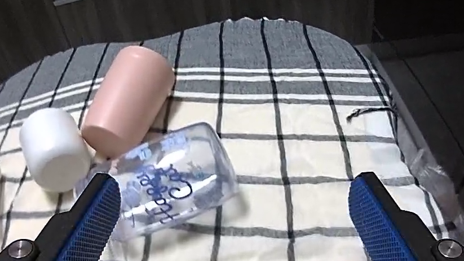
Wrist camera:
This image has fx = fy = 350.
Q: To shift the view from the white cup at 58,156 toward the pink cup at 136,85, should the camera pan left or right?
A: right
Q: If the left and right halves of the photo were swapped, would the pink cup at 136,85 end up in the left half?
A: no
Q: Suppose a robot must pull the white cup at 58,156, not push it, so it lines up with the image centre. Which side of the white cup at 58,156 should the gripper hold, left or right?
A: right
